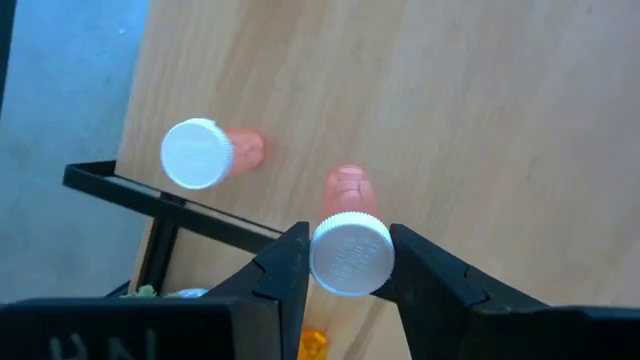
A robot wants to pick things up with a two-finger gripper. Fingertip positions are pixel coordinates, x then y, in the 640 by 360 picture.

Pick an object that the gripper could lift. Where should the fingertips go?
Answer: [[218, 98], [230, 201]]

